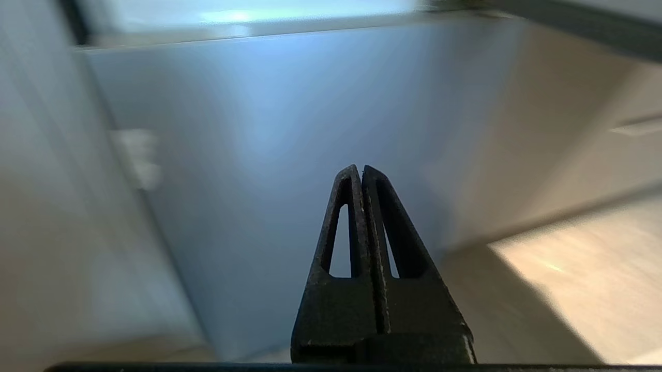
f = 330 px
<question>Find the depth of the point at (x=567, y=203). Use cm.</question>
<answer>95.2 centimetres</answer>
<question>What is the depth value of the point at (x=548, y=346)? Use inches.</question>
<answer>32.0 inches</answer>
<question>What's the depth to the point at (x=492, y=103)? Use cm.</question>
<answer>59.6 centimetres</answer>
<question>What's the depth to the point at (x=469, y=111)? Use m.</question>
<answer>0.586 metres</answer>
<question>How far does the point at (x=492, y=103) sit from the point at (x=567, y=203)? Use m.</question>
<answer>0.564 metres</answer>
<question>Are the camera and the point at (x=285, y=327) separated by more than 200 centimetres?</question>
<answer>No</answer>
